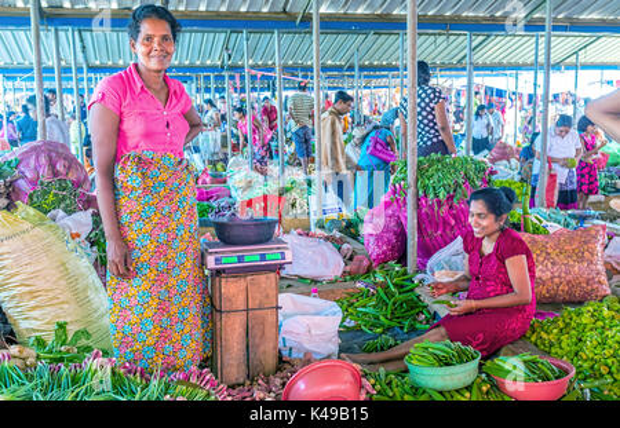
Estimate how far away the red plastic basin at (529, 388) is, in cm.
222.1
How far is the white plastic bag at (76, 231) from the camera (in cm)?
315.8
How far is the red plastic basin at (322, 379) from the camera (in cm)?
209.6
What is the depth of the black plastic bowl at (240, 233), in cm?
261.7
